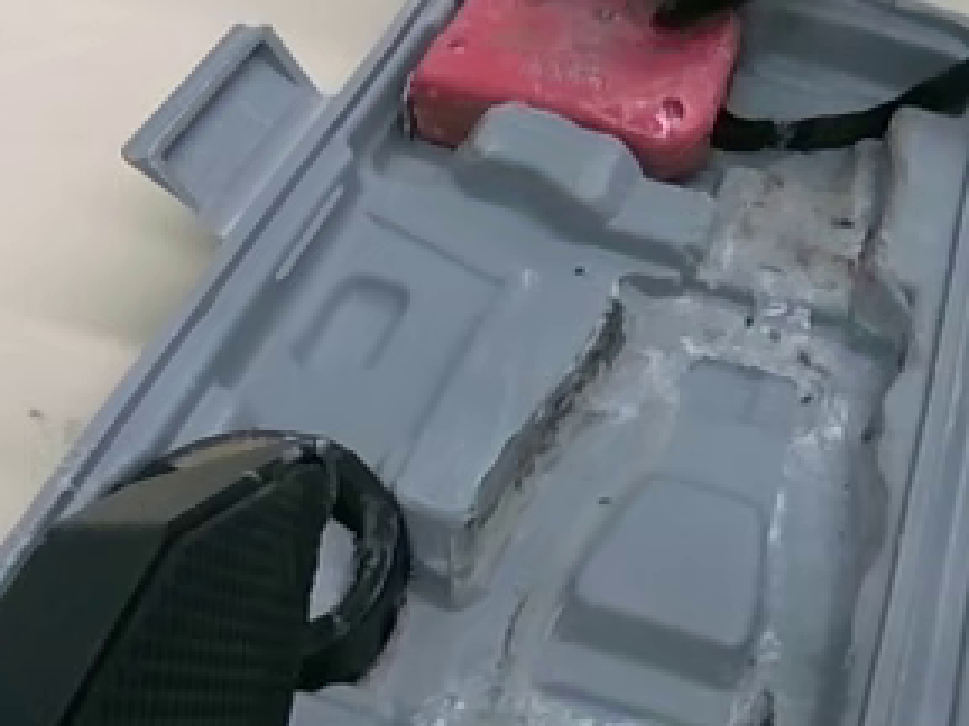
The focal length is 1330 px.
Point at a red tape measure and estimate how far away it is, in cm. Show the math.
Position in the image: (583, 68)
Edges: (446, 29), (732, 72)
Span in pixels = sqrt((732 - 446)^2 + (72 - 29)^2) = 289 px
Physical span: about 5.7 cm
Distance from the camera = focal length * physical span / span in pixels = 1330 * 5.7 / 289 = 26.2 cm
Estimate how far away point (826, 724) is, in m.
0.18
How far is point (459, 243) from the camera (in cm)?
23.6
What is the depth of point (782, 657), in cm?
19.1
